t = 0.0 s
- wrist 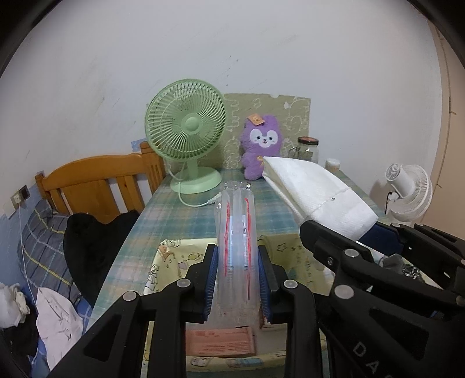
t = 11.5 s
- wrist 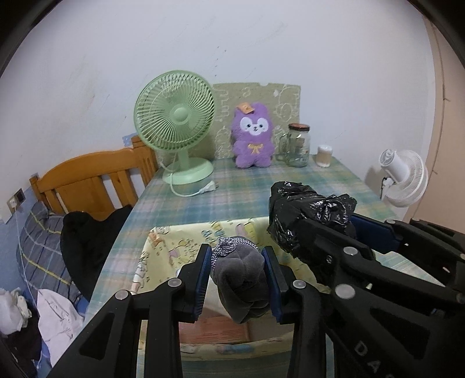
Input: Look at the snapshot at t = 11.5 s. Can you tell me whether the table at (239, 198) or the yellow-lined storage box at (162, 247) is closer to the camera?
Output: yellow-lined storage box
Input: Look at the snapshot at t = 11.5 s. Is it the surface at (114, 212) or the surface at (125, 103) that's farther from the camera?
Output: surface at (114, 212)
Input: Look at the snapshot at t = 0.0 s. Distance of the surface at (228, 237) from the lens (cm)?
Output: 11.6
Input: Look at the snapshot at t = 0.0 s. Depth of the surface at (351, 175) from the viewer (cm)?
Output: 70.1
